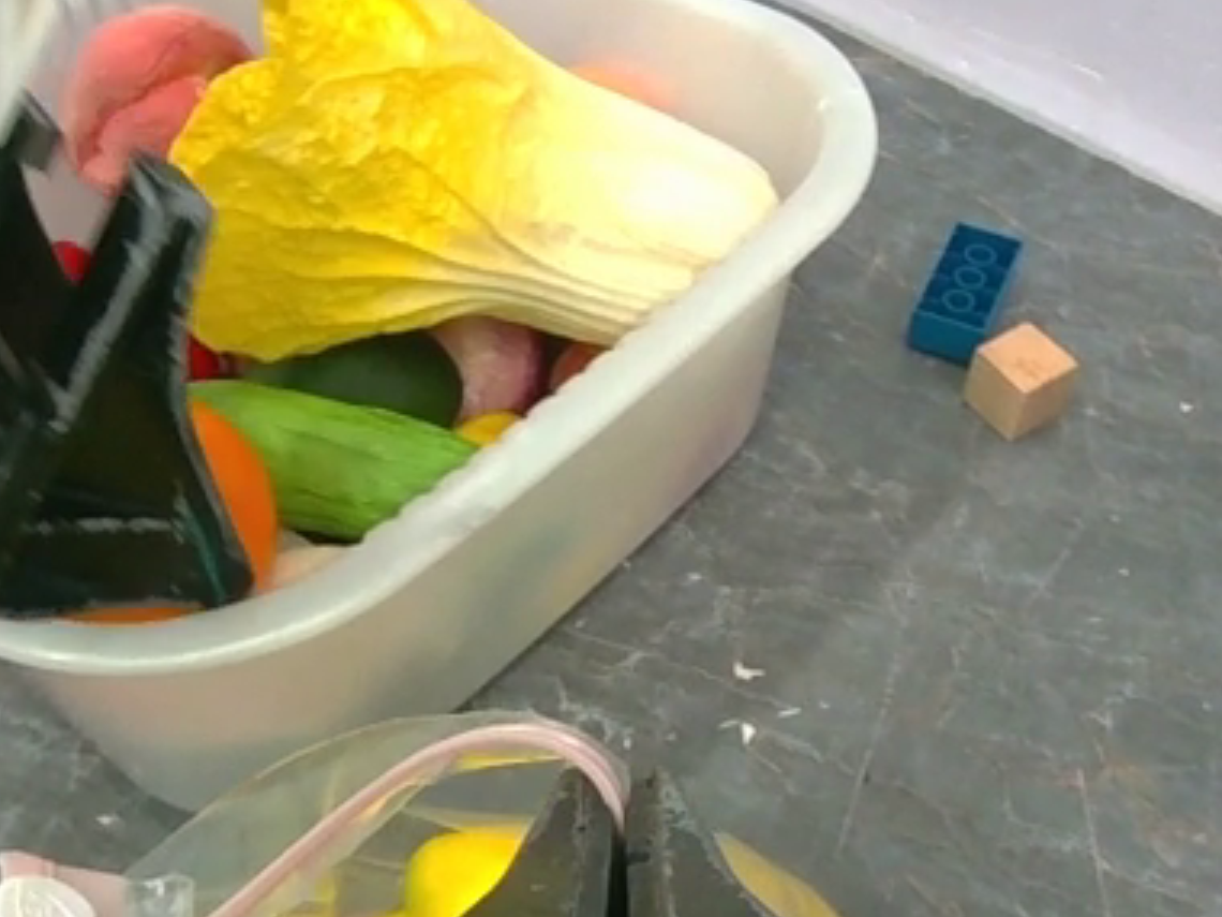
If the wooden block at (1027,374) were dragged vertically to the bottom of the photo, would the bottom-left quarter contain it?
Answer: no
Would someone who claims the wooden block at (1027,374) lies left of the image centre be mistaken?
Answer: yes
